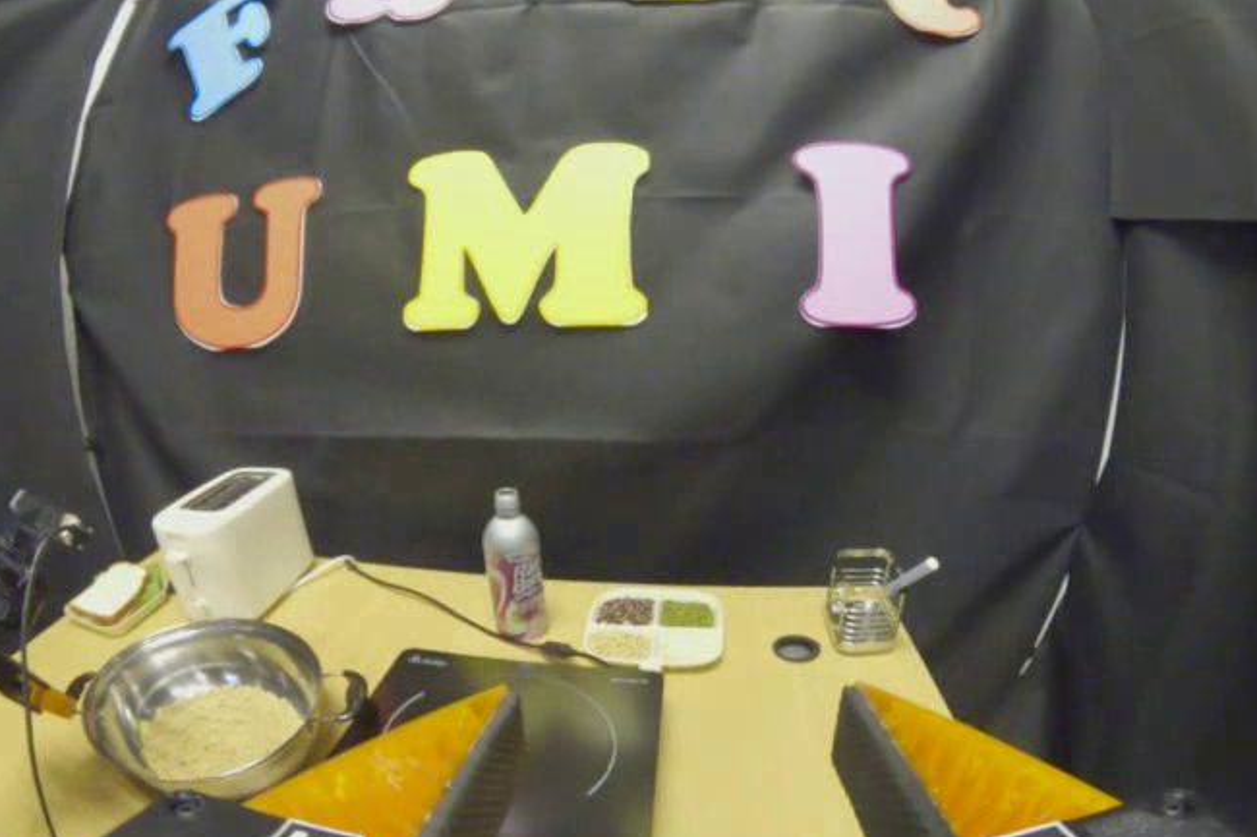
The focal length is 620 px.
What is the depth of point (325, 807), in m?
0.082
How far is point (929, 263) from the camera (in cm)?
76.9
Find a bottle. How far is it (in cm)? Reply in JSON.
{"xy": [509, 540], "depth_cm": 64.3}
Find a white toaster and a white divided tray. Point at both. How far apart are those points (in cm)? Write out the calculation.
White toaster: pixel (227, 530), depth ≈ 59.8 cm
White divided tray: pixel (631, 636), depth ≈ 66.8 cm
Gap in the image plane ≈ 50.2 cm
Depth gap = 66.8 − 59.8 = 7.0 cm
Total distance = √(gap in the image plane² + depth gap²) = √(50.2² + 7.0²) = 50.7 cm
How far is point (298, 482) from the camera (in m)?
0.872
